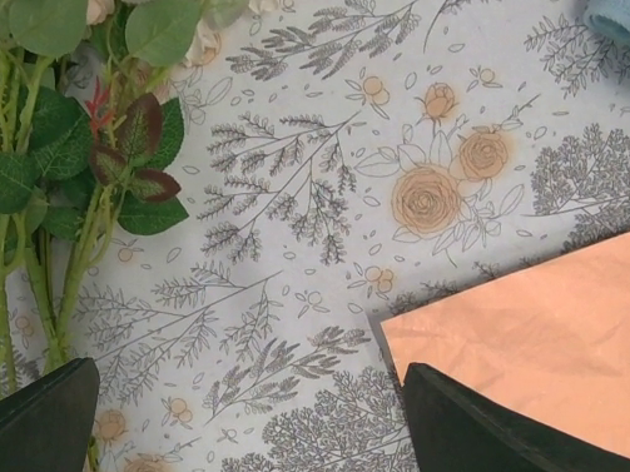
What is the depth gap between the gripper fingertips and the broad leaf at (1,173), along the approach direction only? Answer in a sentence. The approach depth from the fingertips to the broad leaf at (1,173) is about 13.2 centimeters.
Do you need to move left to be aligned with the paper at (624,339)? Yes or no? No.
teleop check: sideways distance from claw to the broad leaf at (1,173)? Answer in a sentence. For the fingers to line up with the broad leaf at (1,173), the hand should shift 12.3 centimeters left.
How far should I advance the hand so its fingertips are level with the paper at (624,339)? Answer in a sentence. Along the gripper's pointing direction, the paper at (624,339) lies ahead of the fingertips by 9.7 centimeters.
